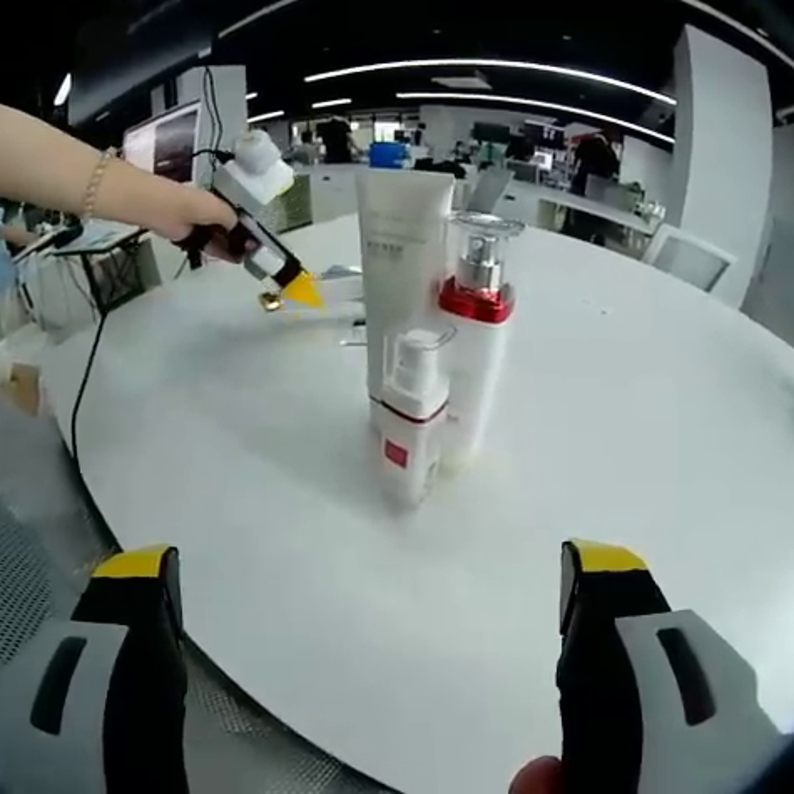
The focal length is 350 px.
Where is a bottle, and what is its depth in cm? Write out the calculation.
Pixel: (413, 402)
Edge pixels: (380, 412), (443, 419)
Size in pixels = √((443 − 380)² + (419 − 412)²) = 63 px
Actual size ≈ 3.2 cm
Depth = focal length × actual size / size in pixels = 350 × 3.2 / 63 = 17.8 cm
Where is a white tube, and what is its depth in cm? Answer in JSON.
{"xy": [405, 204], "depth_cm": 16.7}
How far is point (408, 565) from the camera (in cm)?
19.1
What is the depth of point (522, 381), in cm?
32.3
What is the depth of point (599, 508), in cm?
20.8
